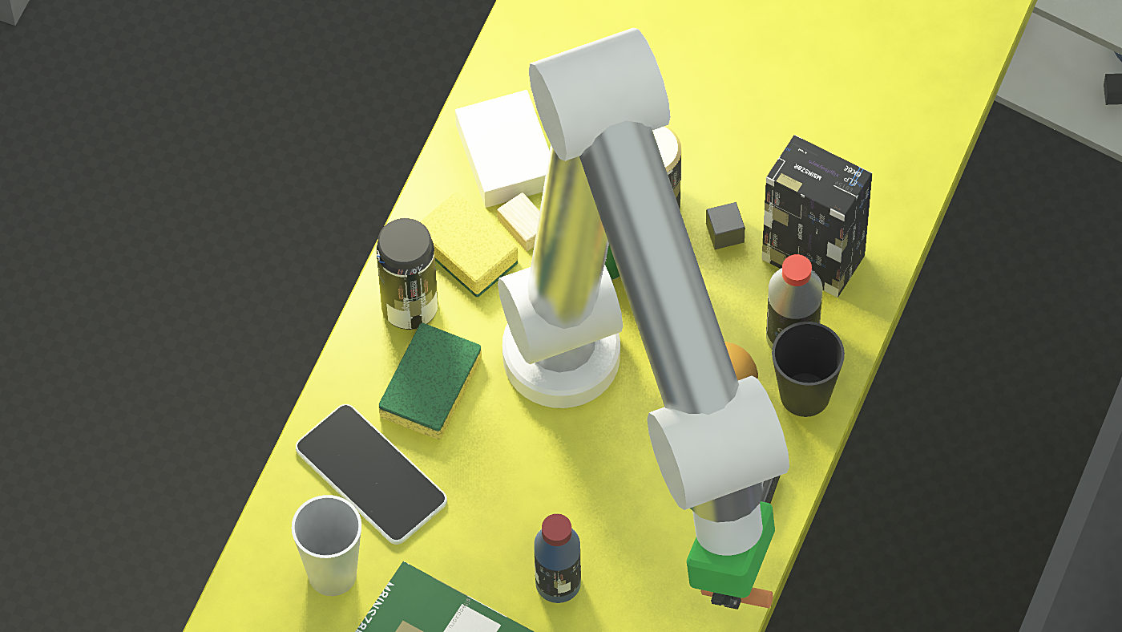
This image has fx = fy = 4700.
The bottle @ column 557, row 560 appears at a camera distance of 15 feet.
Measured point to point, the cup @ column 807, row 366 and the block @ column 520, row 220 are 1 foot apart.
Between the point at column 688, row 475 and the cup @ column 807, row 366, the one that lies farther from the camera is the cup @ column 807, row 366.
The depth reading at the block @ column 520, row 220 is 16 feet.
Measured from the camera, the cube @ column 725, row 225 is 16 feet away.
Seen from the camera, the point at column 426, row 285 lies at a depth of 16 feet.
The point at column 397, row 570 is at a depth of 16 feet.
